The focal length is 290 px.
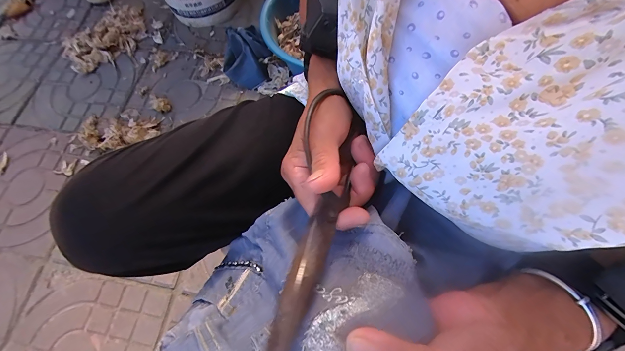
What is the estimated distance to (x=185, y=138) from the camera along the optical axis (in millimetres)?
273

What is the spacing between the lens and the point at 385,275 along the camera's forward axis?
0.198 metres

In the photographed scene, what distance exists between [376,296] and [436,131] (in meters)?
0.115

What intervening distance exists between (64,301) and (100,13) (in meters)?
0.767

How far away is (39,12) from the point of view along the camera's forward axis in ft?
2.703

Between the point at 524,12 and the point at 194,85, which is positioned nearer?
the point at 524,12

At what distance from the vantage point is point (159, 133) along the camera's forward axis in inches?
27.17

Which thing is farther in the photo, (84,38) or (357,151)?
(84,38)

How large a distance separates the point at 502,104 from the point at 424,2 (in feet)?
0.263

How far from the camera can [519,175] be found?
168 mm

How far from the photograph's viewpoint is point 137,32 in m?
0.800

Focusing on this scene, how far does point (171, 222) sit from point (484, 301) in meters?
0.249

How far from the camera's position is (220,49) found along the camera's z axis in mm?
795

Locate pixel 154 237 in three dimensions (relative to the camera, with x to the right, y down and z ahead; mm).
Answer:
(-137, 53, 248)

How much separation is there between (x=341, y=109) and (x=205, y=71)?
646 mm

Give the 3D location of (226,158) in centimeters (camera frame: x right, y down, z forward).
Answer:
(-8.3, -1.6, 27.8)

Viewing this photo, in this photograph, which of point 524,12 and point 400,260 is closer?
point 524,12

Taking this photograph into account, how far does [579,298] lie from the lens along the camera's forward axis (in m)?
0.185

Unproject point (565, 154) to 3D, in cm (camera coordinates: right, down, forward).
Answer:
(13.3, -1.1, 15.2)

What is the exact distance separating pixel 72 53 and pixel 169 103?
0.333 metres

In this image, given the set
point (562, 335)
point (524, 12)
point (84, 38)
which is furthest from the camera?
point (84, 38)

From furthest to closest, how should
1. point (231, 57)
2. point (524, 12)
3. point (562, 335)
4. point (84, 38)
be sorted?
point (84, 38) > point (231, 57) > point (562, 335) > point (524, 12)

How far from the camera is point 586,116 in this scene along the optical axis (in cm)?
14.0
